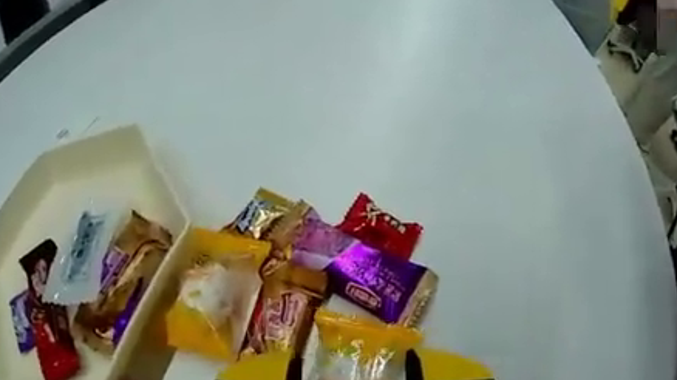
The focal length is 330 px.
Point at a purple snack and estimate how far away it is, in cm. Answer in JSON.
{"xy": [384, 283], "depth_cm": 15.5}
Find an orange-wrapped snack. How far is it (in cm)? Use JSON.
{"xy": [360, 352], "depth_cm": 13.5}
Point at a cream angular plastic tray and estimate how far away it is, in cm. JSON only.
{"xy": [108, 170], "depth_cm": 20.1}
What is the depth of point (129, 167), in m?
0.20
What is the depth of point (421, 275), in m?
0.16
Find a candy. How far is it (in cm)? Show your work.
Position in the image: (367, 221)
Edges: (350, 210), (414, 246)
Size in pixels = sqrt((414 - 350)**2 + (246 - 210)**2) = 73 px
Real size ~ 4.2 cm
Depth = focal length * real size / size in pixels = 330 * 4.2 / 73 = 19.0 cm
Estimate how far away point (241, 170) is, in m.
0.21
